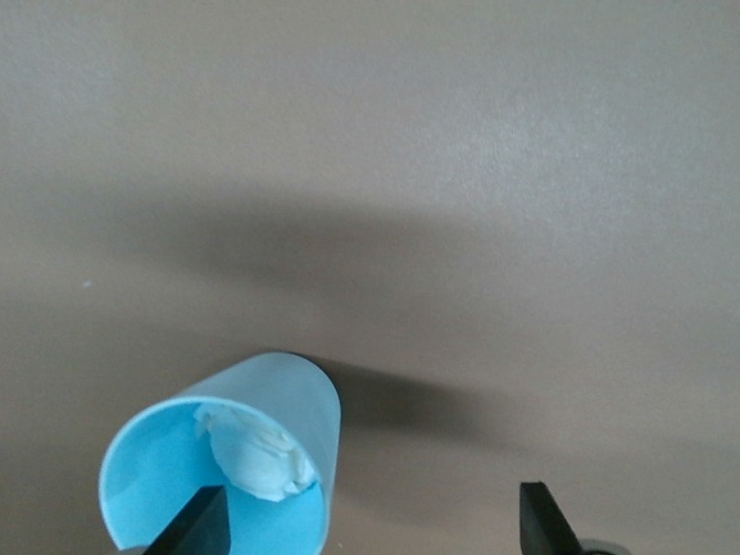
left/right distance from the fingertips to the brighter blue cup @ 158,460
Left by 8.7 cm
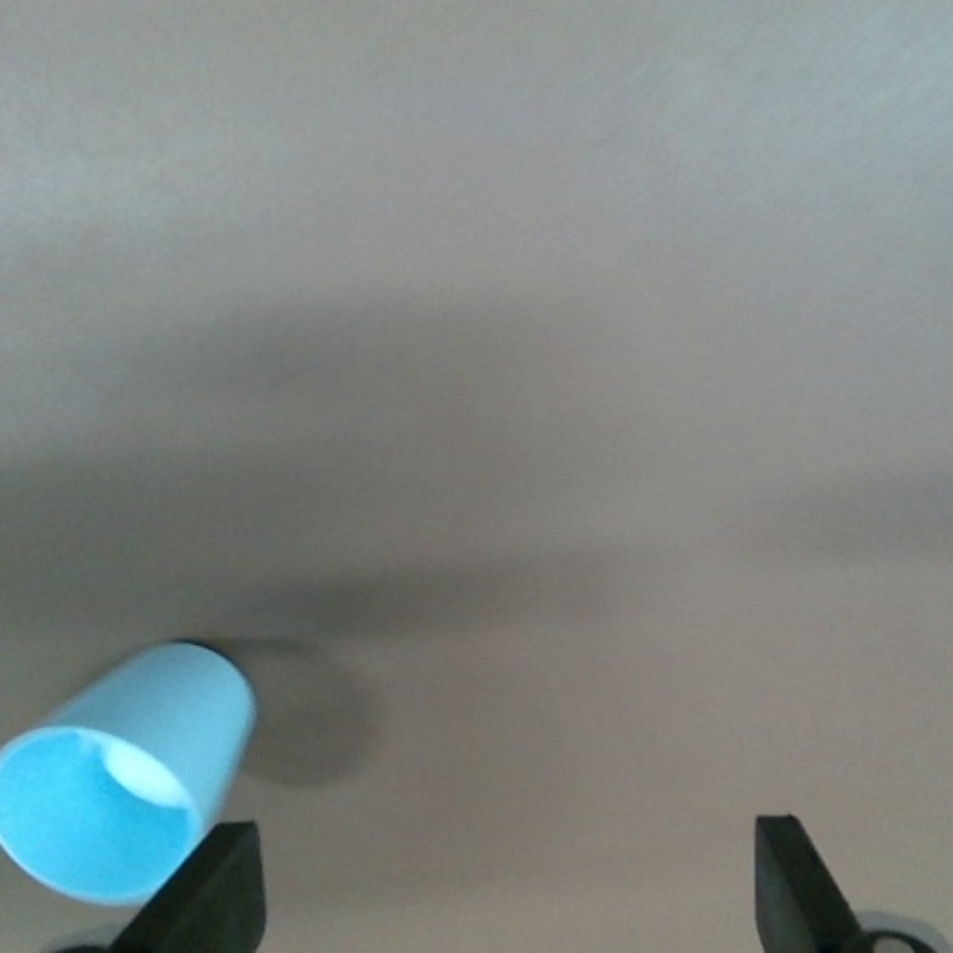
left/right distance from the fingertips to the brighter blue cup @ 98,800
Left by 16.7 cm
